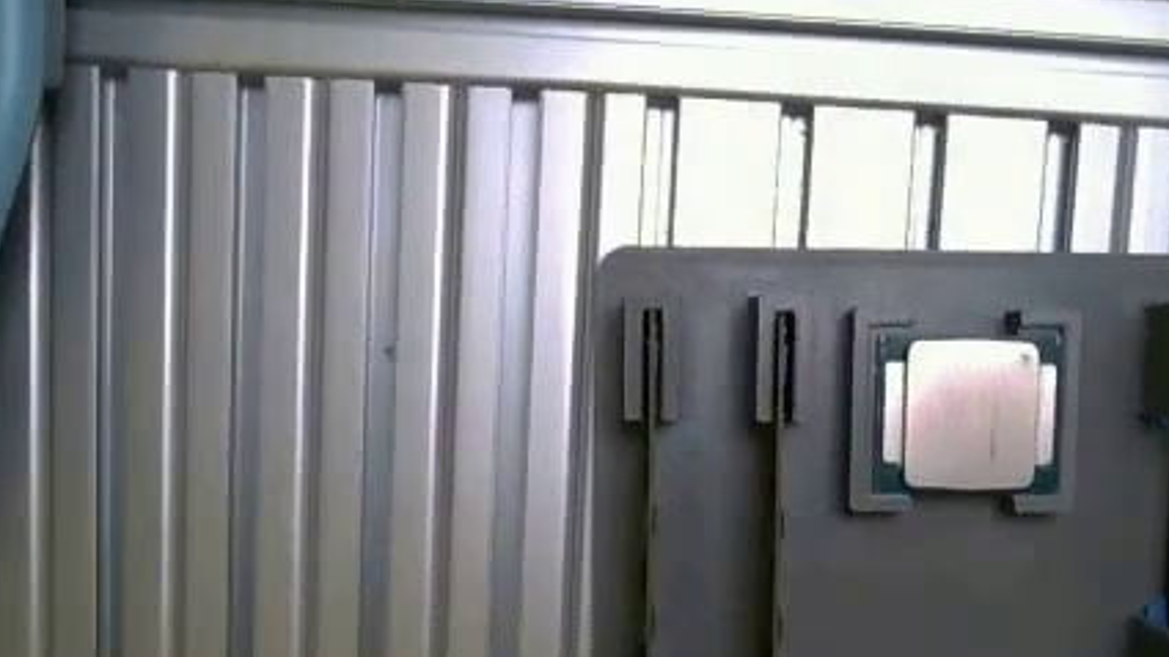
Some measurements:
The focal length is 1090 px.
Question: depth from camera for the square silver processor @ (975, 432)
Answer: 0.305 metres.

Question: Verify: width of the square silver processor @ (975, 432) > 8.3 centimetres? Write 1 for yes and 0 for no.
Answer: 0

